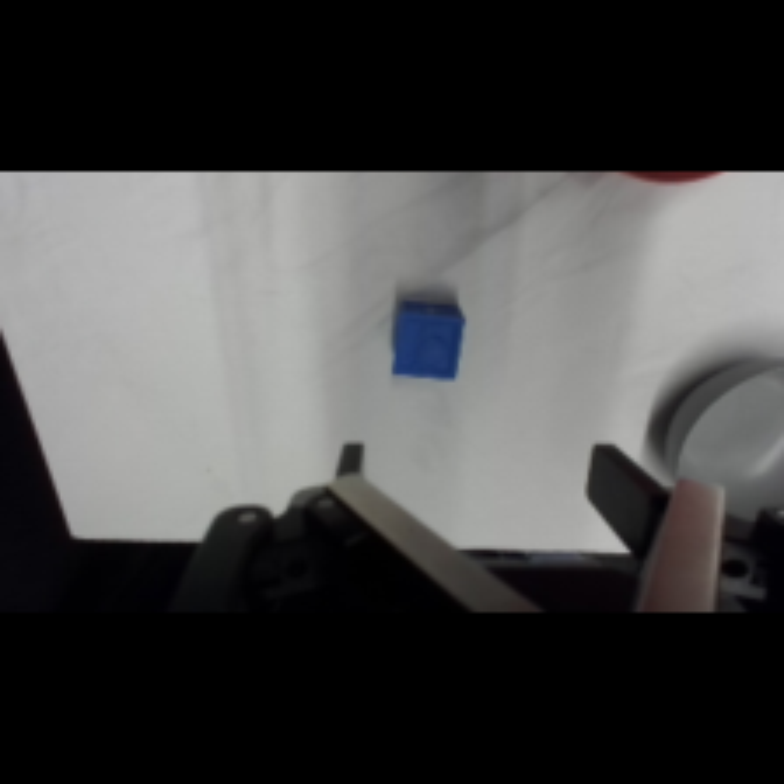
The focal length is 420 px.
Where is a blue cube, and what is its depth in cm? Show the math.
Location: (428, 337)
Opposite edges: (424, 375), (432, 305)
Span in the image = √((432 − 424)² + (375 − 305)²) = 70 px
Physical span ≈ 6.0 cm
Distance = focal length × physical span / span in the image = 420 × 6.0 / 70 = 36.0 cm
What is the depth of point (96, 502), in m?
0.500
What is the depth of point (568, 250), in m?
0.376
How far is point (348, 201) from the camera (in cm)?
36.9
